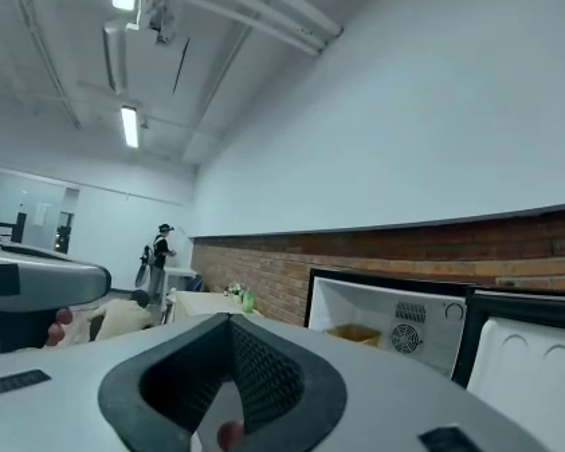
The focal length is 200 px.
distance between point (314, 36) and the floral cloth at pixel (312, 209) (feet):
not visible
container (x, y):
(354, 333)
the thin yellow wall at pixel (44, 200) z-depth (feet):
not found
